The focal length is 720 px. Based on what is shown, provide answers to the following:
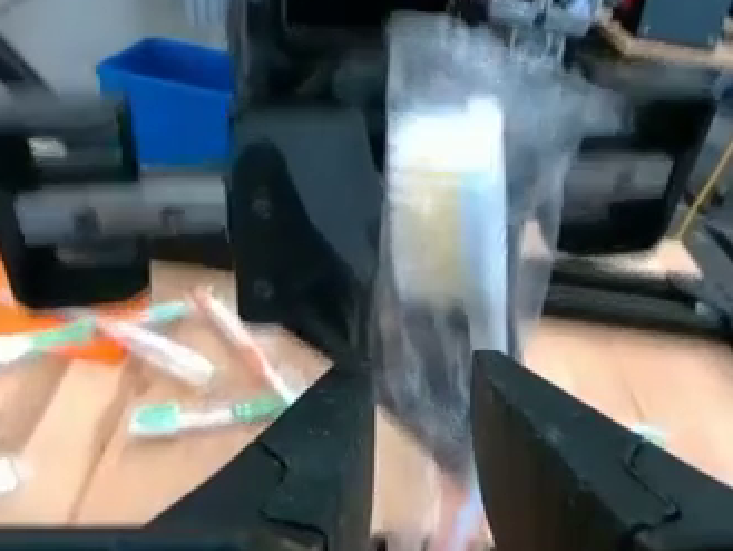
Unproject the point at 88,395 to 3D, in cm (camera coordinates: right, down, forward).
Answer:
(-18.6, 8.0, 47.8)

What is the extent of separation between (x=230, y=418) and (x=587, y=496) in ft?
1.42

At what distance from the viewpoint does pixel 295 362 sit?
0.54 m

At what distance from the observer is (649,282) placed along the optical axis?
68.8 centimetres

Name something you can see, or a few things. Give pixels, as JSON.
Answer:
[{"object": "wrapped toothbrush", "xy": [440, 206]}]

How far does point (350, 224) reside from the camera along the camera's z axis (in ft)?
0.49

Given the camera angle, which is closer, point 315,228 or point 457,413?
point 457,413

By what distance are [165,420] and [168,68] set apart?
2.20 metres

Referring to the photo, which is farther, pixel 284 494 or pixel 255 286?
pixel 255 286

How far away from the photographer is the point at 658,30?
6.522 ft

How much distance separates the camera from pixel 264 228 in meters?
0.16

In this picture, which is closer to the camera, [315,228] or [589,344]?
[315,228]

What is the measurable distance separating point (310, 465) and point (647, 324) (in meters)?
0.63

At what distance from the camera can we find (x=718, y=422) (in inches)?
22.03

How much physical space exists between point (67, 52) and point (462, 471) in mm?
3339

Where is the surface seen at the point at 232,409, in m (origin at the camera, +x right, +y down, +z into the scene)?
(-0.091, 0.090, 0.487)

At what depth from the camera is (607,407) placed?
0.55 meters

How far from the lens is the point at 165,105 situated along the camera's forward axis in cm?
209.1
